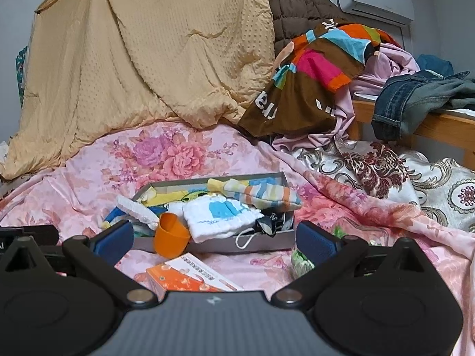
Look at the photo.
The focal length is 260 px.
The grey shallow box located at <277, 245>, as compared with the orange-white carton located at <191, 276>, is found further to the right in the image.
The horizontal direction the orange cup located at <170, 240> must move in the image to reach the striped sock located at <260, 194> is right.
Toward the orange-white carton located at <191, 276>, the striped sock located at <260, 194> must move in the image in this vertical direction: down.
